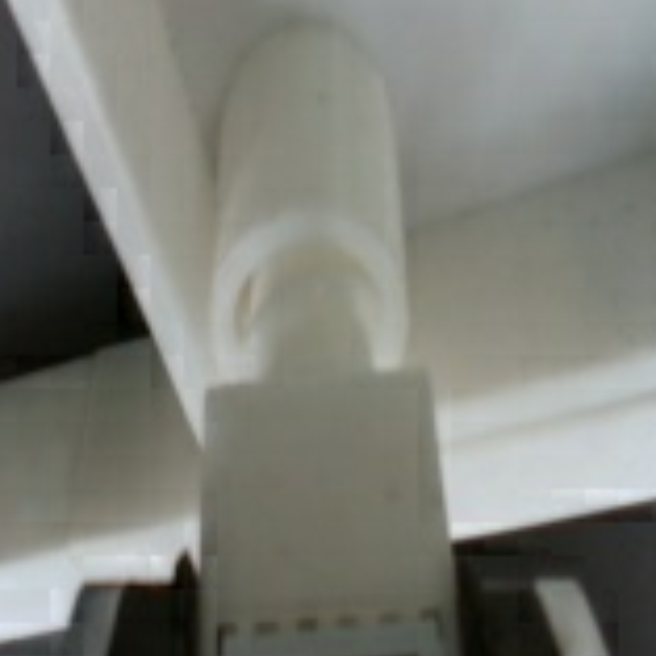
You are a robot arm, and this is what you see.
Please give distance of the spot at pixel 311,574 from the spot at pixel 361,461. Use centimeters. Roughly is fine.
1 centimeter.

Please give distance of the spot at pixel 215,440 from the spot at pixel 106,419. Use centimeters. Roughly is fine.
8 centimeters.

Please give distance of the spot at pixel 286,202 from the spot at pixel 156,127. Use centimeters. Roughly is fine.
2 centimeters.

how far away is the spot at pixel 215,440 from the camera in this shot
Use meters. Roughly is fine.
0.08 meters.

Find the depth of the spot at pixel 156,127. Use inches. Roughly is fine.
4 inches.

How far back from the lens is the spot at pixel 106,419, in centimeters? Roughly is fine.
15 centimeters.

